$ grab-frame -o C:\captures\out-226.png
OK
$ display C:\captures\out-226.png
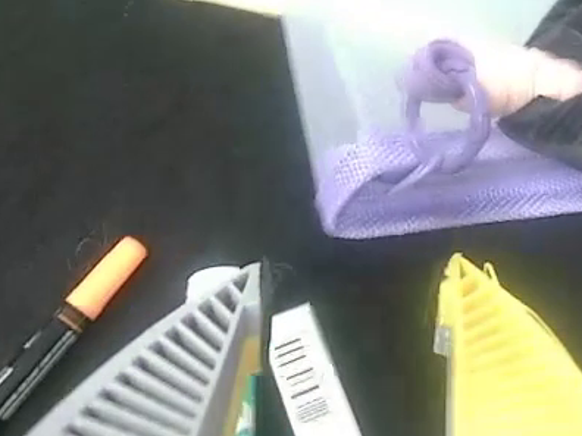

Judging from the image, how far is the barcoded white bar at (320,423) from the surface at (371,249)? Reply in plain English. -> I'd say 6.3 centimetres.
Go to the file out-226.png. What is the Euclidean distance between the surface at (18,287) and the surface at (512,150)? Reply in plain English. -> I get 16.5 centimetres.
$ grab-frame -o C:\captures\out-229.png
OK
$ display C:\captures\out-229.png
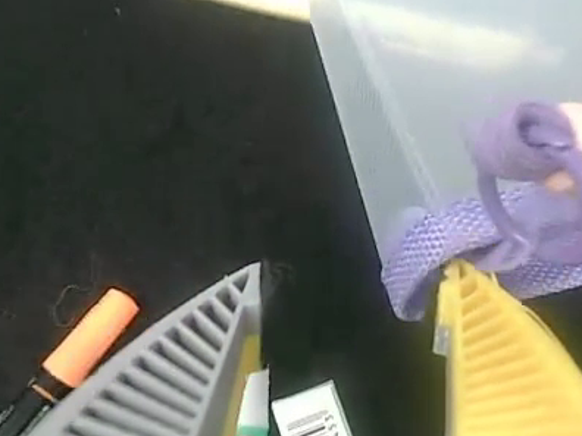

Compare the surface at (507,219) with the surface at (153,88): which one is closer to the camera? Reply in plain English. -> The surface at (507,219) is closer to the camera.
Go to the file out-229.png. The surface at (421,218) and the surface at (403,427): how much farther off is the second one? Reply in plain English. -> I'd say 4.4 centimetres.
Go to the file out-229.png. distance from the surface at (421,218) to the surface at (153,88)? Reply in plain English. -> I get 13.2 centimetres.
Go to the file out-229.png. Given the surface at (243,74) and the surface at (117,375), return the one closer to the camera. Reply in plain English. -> I'd say the surface at (117,375).
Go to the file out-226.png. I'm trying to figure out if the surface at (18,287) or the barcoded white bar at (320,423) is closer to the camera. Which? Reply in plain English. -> Going with the barcoded white bar at (320,423).
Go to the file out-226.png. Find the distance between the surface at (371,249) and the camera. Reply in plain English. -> It's about 22.0 centimetres away.
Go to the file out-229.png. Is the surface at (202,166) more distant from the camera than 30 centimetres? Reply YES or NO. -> NO
